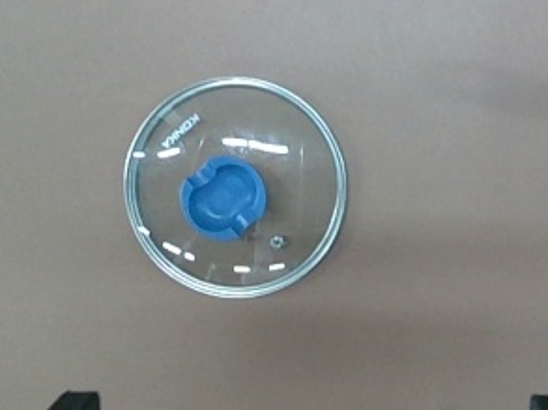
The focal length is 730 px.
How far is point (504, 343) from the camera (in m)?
0.571
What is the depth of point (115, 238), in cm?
57.1
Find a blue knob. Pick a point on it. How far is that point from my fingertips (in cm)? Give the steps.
Where the fingertips would meet: at (319, 407), depth ≈ 16.4 cm
Blue knob: at (223, 195), depth ≈ 52.1 cm
Forward = object depth - fingertip depth = 52.1 - 16.4 = 35.7 cm
Right of the fingertips ≈ -9.1 cm
Down from the fingertips ≈ -1.8 cm
Straight-line distance = sqrt(forward^2 + right^2 + down^2) = sqrt(35.7^2 + (-9.1)^2 + (-1.8)^2) = 36.9 cm
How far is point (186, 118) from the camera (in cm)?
56.2
